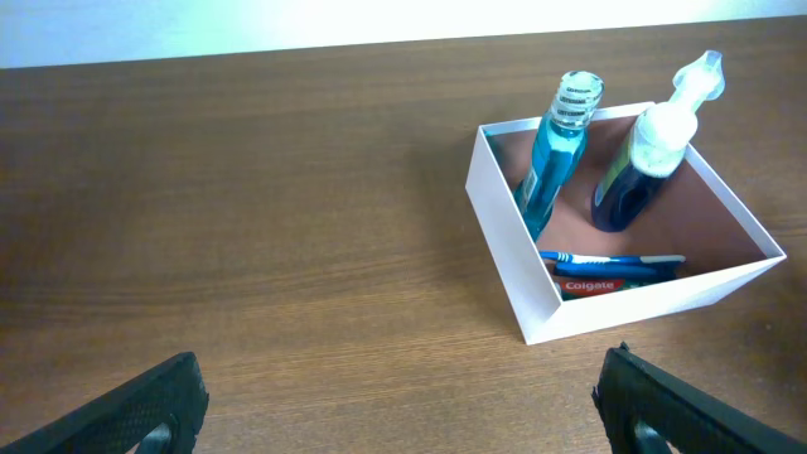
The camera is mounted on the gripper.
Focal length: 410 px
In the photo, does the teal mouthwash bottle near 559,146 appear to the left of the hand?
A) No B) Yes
A
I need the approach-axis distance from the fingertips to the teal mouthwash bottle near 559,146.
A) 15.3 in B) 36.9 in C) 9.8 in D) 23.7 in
C
